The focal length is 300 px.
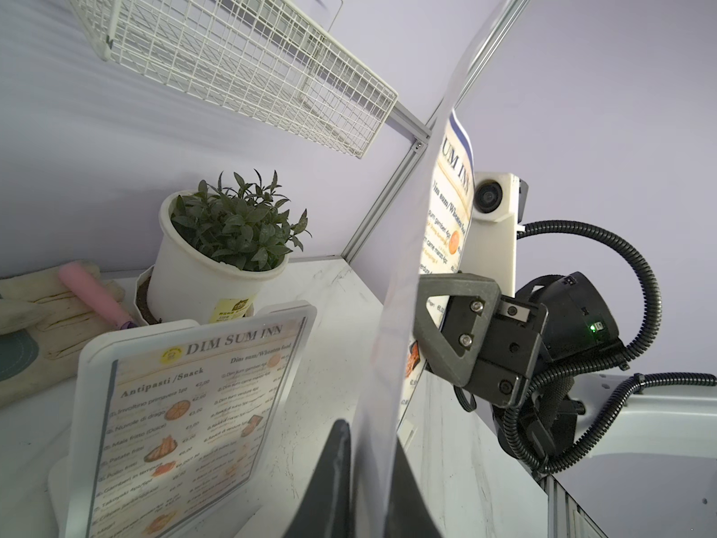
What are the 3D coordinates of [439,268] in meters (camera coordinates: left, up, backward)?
(-0.048, 0.000, -0.177)

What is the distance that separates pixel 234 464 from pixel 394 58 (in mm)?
626

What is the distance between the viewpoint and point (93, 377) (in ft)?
0.526

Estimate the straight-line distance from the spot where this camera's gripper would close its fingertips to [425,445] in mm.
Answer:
525

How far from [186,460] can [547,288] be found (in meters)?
0.324

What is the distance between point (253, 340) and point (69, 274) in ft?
0.946

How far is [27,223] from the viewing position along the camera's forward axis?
13.69 inches

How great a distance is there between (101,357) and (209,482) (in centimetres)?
19.0

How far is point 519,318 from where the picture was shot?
19.6cm

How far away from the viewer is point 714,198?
1.682ft

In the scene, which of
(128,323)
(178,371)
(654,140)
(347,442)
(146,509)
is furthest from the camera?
(654,140)

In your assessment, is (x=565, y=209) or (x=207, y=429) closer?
(x=207, y=429)

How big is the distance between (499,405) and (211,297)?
342 millimetres

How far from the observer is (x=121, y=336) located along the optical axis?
0.551 ft

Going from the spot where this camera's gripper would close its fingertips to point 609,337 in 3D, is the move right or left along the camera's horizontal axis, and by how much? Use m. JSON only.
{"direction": "right", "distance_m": 0.190}

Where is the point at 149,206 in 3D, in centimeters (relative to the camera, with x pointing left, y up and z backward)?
(28.9, 8.2, -42.9)

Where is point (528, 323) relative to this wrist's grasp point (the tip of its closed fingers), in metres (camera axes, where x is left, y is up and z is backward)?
(-0.107, 0.017, -0.097)

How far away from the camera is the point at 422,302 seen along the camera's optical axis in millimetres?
158

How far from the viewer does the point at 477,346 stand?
0.620 feet

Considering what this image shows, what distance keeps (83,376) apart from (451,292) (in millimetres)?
197

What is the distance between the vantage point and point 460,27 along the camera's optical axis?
2.012 ft

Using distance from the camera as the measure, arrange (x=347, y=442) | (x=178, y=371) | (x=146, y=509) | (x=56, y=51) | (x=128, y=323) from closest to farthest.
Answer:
1. (x=347, y=442)
2. (x=178, y=371)
3. (x=146, y=509)
4. (x=56, y=51)
5. (x=128, y=323)

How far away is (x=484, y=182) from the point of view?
211 mm

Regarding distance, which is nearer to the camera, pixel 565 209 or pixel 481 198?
pixel 481 198

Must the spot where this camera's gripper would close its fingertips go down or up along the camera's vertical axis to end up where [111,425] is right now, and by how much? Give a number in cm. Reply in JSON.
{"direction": "down", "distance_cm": 3.6}

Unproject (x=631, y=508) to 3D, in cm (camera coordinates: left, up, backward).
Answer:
(-57.9, -47.3, -62.2)

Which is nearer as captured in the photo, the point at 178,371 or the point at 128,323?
the point at 178,371
